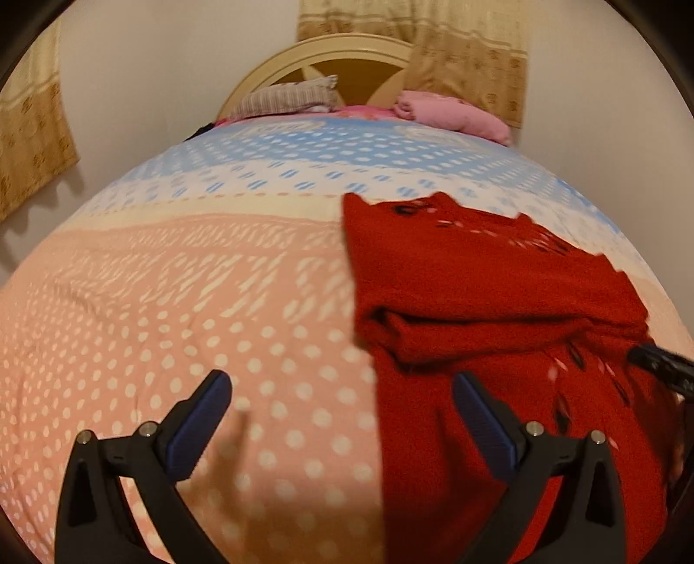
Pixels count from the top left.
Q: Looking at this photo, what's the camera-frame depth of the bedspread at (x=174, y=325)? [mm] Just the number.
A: 176
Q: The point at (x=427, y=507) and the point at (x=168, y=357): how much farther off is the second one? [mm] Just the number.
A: 62
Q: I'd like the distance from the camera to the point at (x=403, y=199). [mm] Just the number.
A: 335
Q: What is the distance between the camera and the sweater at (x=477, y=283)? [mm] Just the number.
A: 174
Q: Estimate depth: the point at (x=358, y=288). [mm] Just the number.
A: 184
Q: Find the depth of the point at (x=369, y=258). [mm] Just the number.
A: 195
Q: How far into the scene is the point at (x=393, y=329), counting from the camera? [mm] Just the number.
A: 152
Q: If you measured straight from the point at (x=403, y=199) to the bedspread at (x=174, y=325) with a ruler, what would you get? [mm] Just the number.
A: 307
